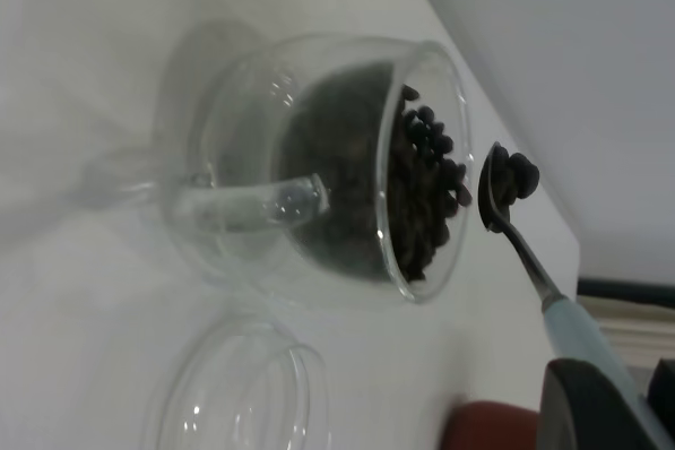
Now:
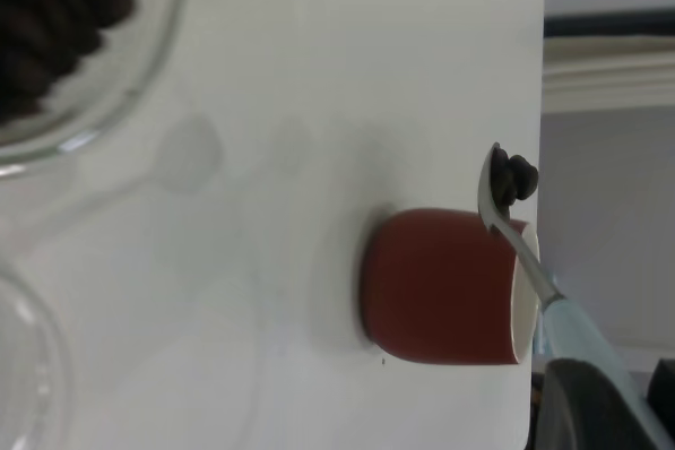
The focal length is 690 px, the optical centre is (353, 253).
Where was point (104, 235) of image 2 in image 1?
[329, 366]
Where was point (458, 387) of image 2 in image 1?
out of view
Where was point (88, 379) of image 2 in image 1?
out of view
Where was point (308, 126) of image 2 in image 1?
[428, 326]
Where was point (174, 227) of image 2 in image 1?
[357, 373]
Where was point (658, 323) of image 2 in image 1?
out of view
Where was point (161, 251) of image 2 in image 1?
[349, 386]
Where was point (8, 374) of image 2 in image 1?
[277, 436]
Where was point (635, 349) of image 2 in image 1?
out of view
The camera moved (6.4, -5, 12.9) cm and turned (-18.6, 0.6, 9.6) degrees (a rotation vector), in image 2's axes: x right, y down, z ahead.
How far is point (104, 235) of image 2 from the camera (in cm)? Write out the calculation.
In image 1: (329, 366)
Lens distortion: small
Corrected for the turn = (329, 366) rotated by (18.6, -0.6, -9.6) degrees = (322, 144)
Parallax in x = 322 - 104 = 218 px
Pixels from centre = 322 - 353 = -31 px
Depth = (focal length * move right - pixels from centre * move ahead) / parallax = (690 * 6.4 - (-31) * 12.9) / 218 = (4416 - (-399.9)) / 218 = 4815.9 / 218 = 22.1 cm
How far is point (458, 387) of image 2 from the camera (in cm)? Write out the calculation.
In image 1: out of view, so can't triangulate
Depth by eye: about 60.1 cm
